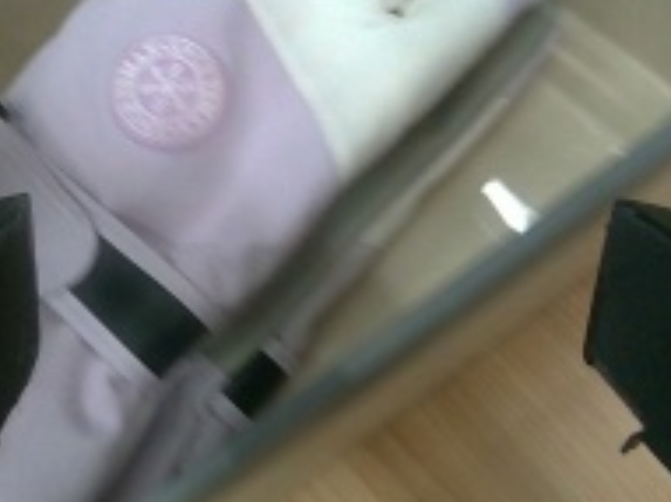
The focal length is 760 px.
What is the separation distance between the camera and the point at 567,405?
0.218 m

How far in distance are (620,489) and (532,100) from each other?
12.1cm

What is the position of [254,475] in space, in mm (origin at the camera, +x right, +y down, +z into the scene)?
(-16, 42, 144)

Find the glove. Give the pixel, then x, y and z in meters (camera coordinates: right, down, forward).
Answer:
[251,89], at (-0.022, -0.041, 0.191)

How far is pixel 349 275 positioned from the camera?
215mm

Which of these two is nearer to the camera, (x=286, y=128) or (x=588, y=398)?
(x=286, y=128)

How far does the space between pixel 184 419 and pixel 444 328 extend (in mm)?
77

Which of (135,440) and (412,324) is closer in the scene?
(412,324)

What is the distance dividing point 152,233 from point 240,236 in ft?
0.070

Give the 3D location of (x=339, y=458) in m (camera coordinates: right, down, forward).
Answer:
(0.000, 0.058, 0.218)

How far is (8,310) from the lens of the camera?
0.279ft

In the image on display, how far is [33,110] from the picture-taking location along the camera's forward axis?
0.189m

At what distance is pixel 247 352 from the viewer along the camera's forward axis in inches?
8.00

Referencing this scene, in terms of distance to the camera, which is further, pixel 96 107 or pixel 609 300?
pixel 96 107

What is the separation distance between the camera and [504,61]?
23.8 centimetres

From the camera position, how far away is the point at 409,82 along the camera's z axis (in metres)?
0.192

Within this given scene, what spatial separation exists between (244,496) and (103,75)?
0.349 ft

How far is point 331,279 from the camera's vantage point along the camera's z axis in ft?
0.693
